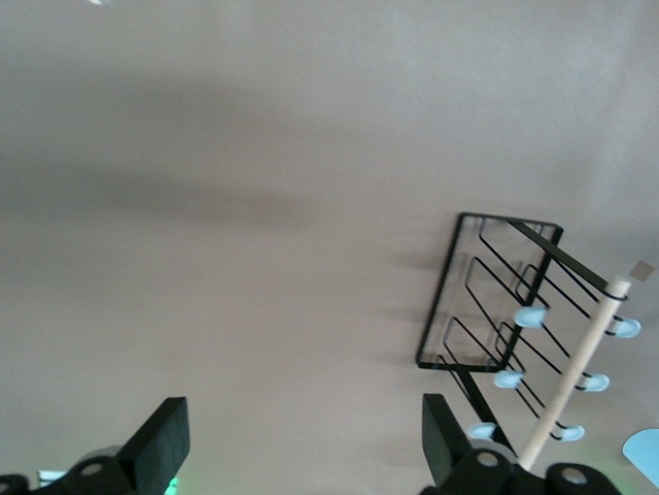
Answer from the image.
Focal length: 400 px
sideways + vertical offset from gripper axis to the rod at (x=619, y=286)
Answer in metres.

You'd move 0.216 m to the right and 0.027 m up.

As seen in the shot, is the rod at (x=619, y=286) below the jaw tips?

No.

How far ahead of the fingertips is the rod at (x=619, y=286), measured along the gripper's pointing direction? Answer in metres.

Around 0.123 m forward.

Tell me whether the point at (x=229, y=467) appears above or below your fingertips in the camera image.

The point at (x=229, y=467) appears below the fingertips in the camera image.

